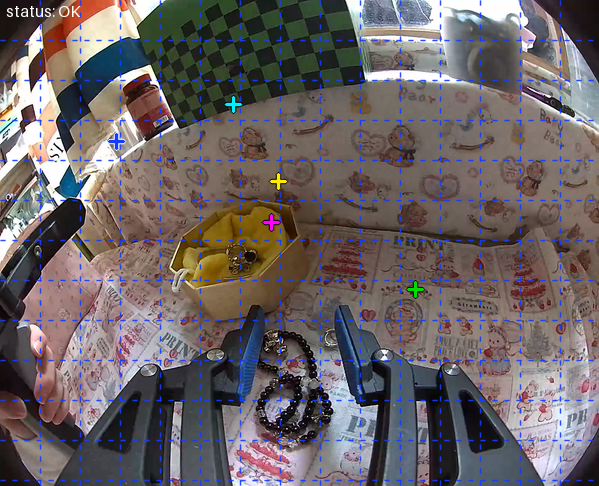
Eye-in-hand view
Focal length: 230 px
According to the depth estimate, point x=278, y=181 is 22.6 cm from the camera.
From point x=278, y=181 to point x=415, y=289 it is 16.5 cm.
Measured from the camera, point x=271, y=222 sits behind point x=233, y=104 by 6.6 cm.
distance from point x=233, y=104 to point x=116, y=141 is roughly 35.3 cm
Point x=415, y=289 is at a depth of 16.4 cm.
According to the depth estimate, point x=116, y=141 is 30.0 cm from the camera.
